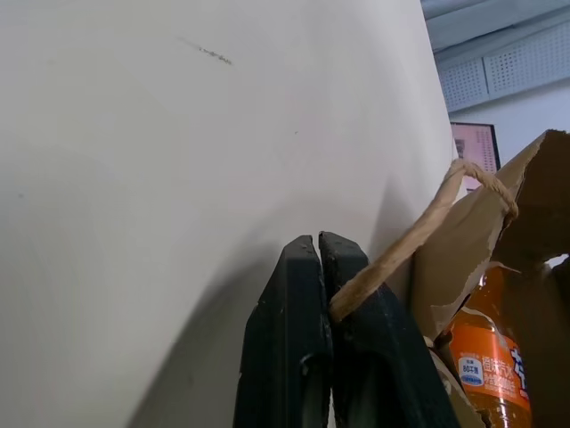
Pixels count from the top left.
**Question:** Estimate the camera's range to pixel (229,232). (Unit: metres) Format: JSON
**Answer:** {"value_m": 0.092}

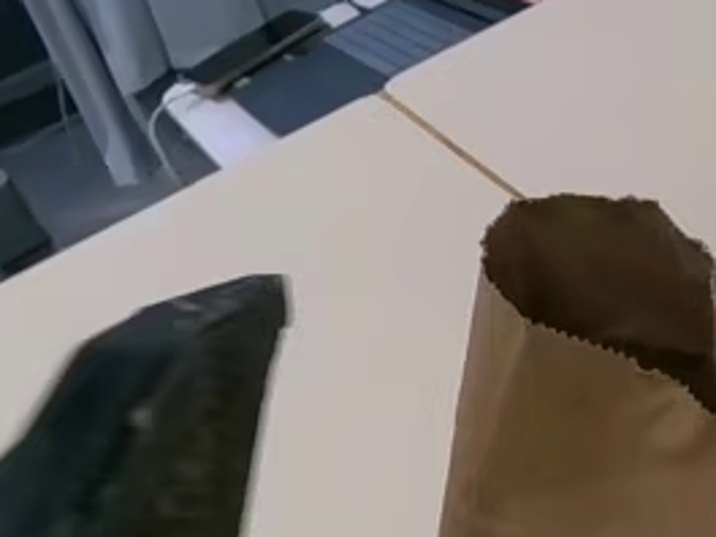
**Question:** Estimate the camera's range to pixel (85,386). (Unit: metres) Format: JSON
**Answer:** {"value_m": 0.080}

